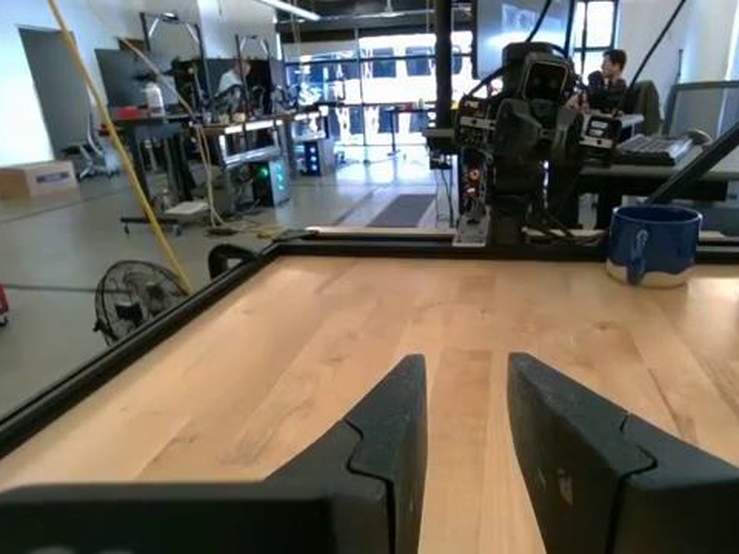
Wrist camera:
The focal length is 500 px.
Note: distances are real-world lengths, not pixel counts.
The point at x=254, y=36 and the point at x=224, y=116 are 3 feet apart.
In camera coordinates, the point at x=150, y=123 has a depth of 13 feet.
Measured from the camera, the point at x=227, y=122 is 12 feet away.
The z-distance from the camera to the point at x=193, y=190 is 14 feet.
Relative to the camera, the point at x=42, y=128 sits at a depth of 18 feet.
The distance from the point at x=150, y=123 to the point at x=313, y=431 is 13 feet.
Of the point at x=224, y=116 and the point at x=313, y=431, the lower depth value goes to the point at x=313, y=431.
The point at x=254, y=36 is at a depth of 14 feet.
